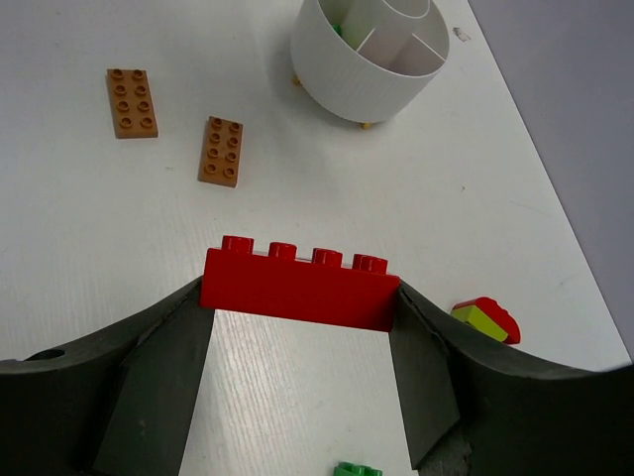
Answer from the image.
Q1. From the camera, how far is the spot at pixel (x=435, y=435)?
1. 14.1 cm
2. 5.7 cm
3. 9.0 cm
A1. 3

Q2. Where along the depth axis is the spot at pixel (x=181, y=160), counting from the camera?
1. 58.4 cm
2. 34.0 cm
3. 100.5 cm
4. 172.9 cm
A2. 2

Q3. How far into the scene is the spot at pixel (x=310, y=196), counting from the camera?
1. 37.9 cm
2. 25.5 cm
A3. 1

Q4. What is the distance between the camera and the spot at pixel (x=149, y=206)?
1. 31.6 cm
2. 61.7 cm
A4. 1

Q5. Compare the depth of the spot at pixel (x=279, y=167) and the spot at pixel (x=614, y=227). Which is farther?
1. the spot at pixel (x=279, y=167)
2. the spot at pixel (x=614, y=227)
A5. 2

